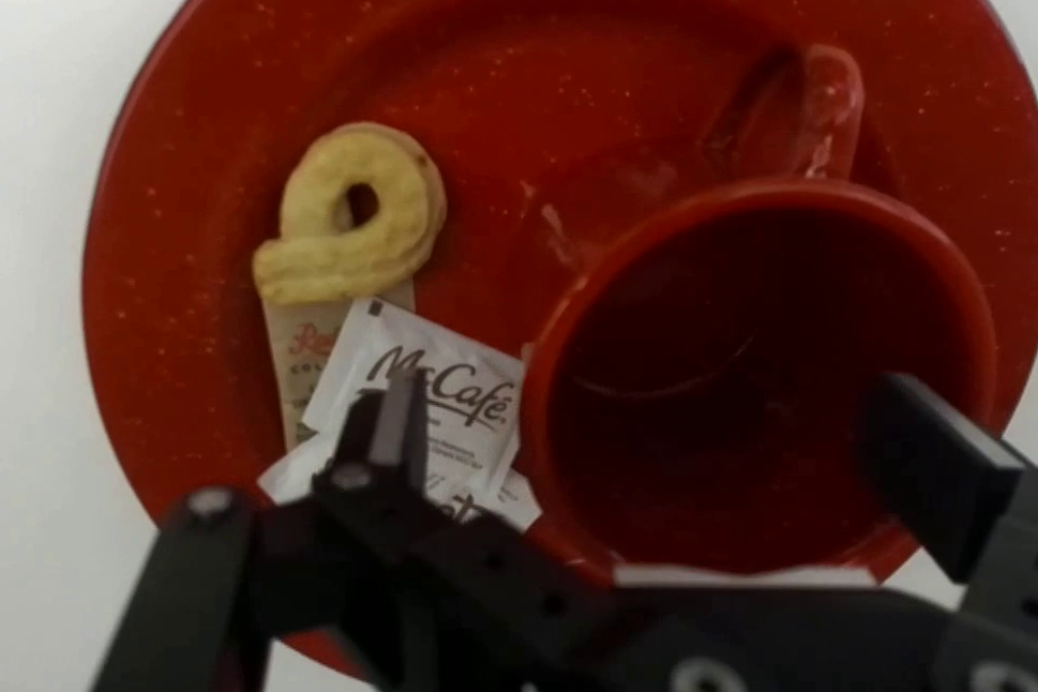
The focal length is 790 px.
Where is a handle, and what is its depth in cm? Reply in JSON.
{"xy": [786, 129], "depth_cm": 20.7}
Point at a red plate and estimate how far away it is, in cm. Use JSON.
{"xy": [535, 43], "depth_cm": 20.8}
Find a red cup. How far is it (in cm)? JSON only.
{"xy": [725, 295], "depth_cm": 23.1}
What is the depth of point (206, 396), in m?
0.23
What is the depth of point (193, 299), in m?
0.22
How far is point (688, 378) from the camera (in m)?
0.24
